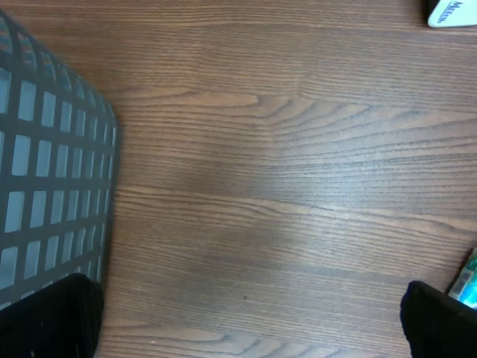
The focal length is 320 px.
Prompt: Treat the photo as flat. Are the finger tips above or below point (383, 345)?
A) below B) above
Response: B

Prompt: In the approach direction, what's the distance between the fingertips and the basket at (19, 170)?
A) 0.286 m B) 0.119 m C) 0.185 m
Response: B

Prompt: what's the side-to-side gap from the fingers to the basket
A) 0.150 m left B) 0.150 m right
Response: A

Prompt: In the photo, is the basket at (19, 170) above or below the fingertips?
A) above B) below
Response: A

